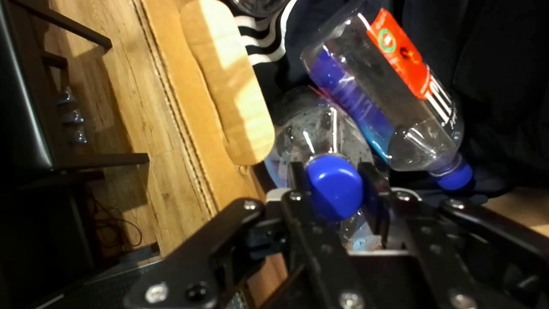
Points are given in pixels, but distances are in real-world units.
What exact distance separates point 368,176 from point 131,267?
4.808 ft

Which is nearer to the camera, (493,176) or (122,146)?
(493,176)

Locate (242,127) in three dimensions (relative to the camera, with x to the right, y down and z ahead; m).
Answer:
(-0.019, -0.016, 0.182)

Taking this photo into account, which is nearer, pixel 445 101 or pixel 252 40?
pixel 445 101

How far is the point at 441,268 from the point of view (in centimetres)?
8.1

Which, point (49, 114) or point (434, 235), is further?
point (49, 114)

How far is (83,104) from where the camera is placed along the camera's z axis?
4.432 ft

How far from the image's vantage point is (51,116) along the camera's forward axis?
3.048 ft

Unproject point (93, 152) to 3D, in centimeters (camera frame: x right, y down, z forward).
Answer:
(-78.3, -1.0, 134.8)

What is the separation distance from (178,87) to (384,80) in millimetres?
145

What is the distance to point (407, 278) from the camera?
8.8 cm

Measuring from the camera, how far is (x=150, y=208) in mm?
1385

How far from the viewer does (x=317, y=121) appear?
191mm

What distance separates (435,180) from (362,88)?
4.81 inches

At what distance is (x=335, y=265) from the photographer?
3.22 inches

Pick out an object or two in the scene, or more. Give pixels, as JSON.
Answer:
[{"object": "upright water bottle", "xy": [317, 128]}]

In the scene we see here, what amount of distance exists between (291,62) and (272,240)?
20.7cm

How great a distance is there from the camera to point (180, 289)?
0.08 metres
